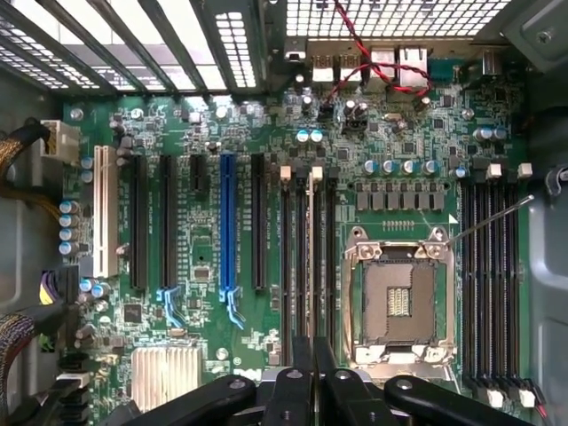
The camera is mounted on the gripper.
Prompt: How far into the scene is the open CPU socket at x=400, y=294, counting from the camera? Round it.
Response: ~24 cm

Prompt: How far into the scene is the spot at pixel x=343, y=199, counting from the camera? Round it.
Response: ~24 cm

Prompt: How far into the scene is the ram at x=311, y=257, counting from the camera? Round it.
Response: ~23 cm

Prompt: How far into the scene is the heatsink at x=163, y=372, counting from the camera? Round it.
Response: ~23 cm

